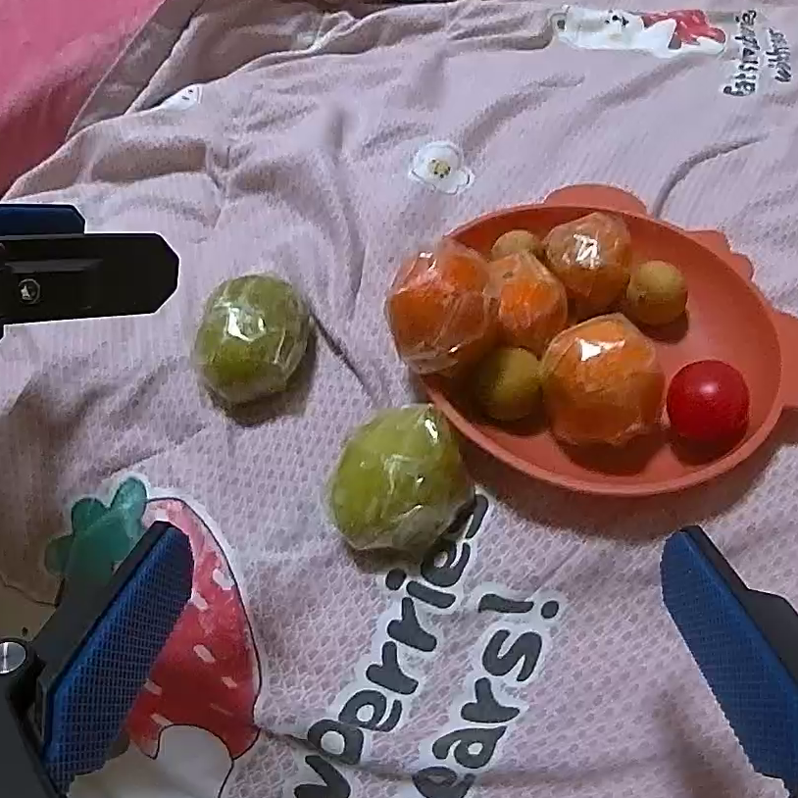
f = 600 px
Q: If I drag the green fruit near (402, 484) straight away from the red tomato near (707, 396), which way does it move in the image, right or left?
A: left
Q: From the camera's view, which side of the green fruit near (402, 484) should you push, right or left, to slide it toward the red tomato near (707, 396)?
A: left
